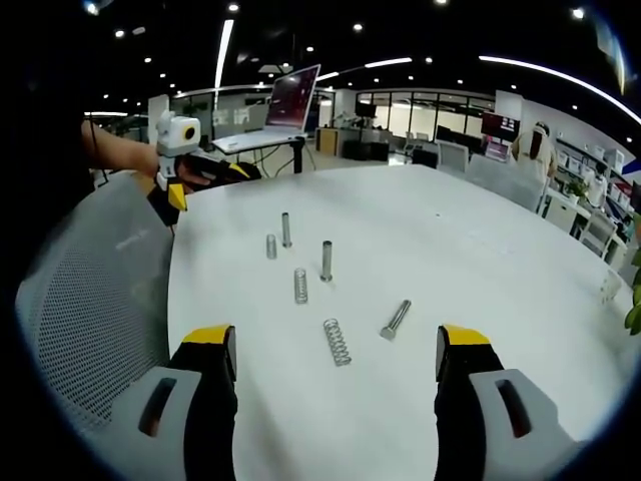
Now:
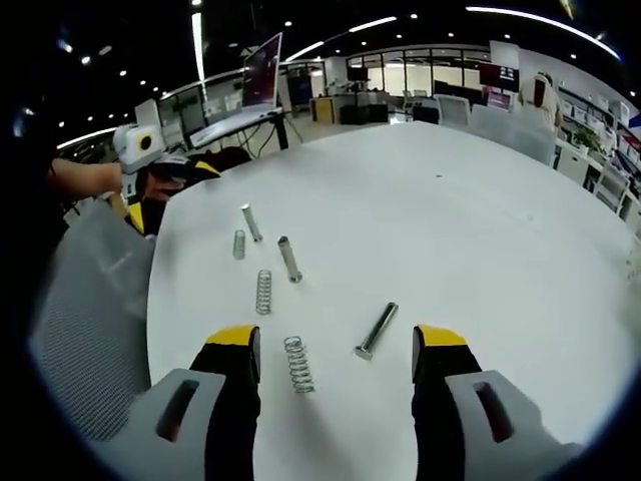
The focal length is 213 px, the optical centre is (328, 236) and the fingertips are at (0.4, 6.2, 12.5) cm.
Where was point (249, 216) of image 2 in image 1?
[286, 222]
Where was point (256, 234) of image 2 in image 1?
[287, 240]
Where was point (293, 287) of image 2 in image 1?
[325, 284]
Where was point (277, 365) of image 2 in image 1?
[315, 344]
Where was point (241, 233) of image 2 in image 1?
[273, 238]
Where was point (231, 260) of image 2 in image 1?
[263, 259]
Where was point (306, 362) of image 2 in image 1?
[342, 340]
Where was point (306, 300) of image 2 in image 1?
[337, 294]
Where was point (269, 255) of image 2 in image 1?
[299, 258]
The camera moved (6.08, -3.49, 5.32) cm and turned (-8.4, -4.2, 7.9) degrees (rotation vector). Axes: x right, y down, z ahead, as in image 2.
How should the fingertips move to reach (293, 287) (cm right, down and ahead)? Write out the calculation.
Same point in image 1: (325, 284)
Lens distortion: small
With the camera's turn undone = (325, 284) rotated by (8.4, 4.2, -7.9) degrees = (345, 251)
Disparity in x = 345 - 293 = 52 px
Pixels from centre = 345 - 328 = 17 px
Depth = (focal length * move right - pixels from centre * move ahead) / disparity = (213 * 6.08 - 17 * 5.32) / 52 = (1295.04 - 90.44) / 52 = 1204.6 / 52 = 23.2 cm
Right of the camera = (x - centre x) * depth / focal length = (293 - 328) * 23.2 / 213 = -3.8 cm
Down from the camera = (y - centre y) * depth / focal length = (287 - 236) * 23.2 / 213 = 5.6 cm
Offset = (right, down, depth) - fingertips = (-3.8, 5.6, 23.2) - (0.4, 6.2, 12.5) = (-4.2, -0.6, 10.7) cm
Between the fingers? no
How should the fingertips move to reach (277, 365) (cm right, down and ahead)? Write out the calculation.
Same point in image 1: (315, 344)
Lens distortion: too large to triangulate
Depth by eye: about 15.9 cm
Right of the camera: about -4.4 cm
Down from the camera: about 11.3 cm
Offset = (right, down, depth) - fingertips = (-4.4, 11.3, 15.9) - (0.4, 6.2, 12.5) = (-4.8, 5.1, 3.4) cm
Between the fingers? no
